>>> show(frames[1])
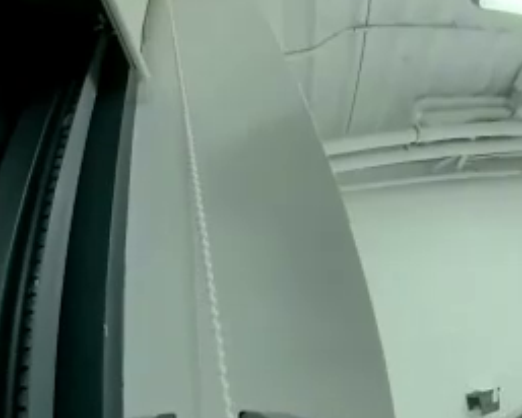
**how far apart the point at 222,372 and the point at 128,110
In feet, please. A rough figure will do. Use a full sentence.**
The straight-line distance between the point at 222,372 and the point at 128,110 is 1ft.

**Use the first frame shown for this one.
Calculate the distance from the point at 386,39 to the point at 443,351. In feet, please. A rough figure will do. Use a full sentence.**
Measured in 3D, the distance from the point at 386,39 to the point at 443,351 is 6ft.

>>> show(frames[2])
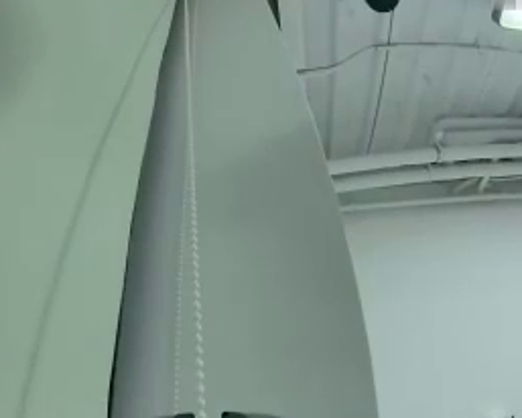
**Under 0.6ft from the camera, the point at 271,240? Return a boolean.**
False

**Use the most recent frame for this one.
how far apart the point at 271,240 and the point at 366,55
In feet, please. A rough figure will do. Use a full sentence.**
Measured point to point, the point at 271,240 and the point at 366,55 are 6ft apart.

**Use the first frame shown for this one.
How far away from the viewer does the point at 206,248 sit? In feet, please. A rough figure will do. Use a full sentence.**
Looking through the camera, the point at 206,248 is about 1ft away.

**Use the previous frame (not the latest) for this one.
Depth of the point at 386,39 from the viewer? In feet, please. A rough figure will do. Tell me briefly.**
From the lens, the point at 386,39 is about 6ft away.

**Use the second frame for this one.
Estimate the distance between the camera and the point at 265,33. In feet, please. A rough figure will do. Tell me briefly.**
The camera is separated from the point at 265,33 by 2ft.

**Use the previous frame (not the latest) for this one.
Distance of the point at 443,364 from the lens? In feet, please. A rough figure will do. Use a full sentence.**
The distance between the camera and the point at 443,364 comes out to 6ft.

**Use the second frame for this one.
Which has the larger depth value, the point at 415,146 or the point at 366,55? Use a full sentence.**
Of the pair the point at 415,146 and the point at 366,55, the one farther out is the point at 415,146.

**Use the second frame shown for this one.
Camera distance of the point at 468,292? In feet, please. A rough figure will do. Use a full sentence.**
The distance between the camera and the point at 468,292 comes out to 6ft.

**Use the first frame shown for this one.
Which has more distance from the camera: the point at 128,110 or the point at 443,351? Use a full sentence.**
Comparing how far the point at 443,351 and the point at 128,110 are from the camera, the farther is the point at 443,351.

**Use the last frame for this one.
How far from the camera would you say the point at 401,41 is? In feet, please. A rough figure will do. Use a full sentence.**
By my estimate, the point at 401,41 is 5ft from the camera.

